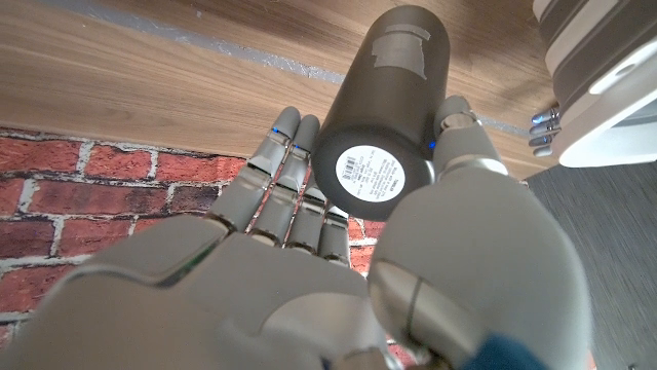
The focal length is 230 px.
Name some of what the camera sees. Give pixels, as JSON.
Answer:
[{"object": "white barcode label", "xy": [374, 172]}]

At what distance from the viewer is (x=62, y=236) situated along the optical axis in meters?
0.380

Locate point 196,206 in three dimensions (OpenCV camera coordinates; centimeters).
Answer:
(-28.2, 2.5, 47.4)

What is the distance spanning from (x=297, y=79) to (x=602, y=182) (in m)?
2.171

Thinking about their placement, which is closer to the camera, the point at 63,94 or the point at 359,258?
the point at 63,94

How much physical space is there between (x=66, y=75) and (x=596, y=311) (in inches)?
99.47

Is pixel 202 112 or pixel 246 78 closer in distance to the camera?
pixel 246 78

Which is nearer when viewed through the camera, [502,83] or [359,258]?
[502,83]

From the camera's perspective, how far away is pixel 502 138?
0.590m

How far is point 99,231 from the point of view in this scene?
40.1 centimetres

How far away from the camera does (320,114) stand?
1.454ft

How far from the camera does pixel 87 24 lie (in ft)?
0.886

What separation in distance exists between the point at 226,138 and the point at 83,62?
0.210 meters

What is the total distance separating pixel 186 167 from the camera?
19.61 inches

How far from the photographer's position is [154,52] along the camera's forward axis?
1.007 ft

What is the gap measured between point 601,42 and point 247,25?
370 millimetres

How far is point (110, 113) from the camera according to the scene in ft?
1.273

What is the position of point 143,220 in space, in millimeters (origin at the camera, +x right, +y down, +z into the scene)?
(-359, 48, 433)
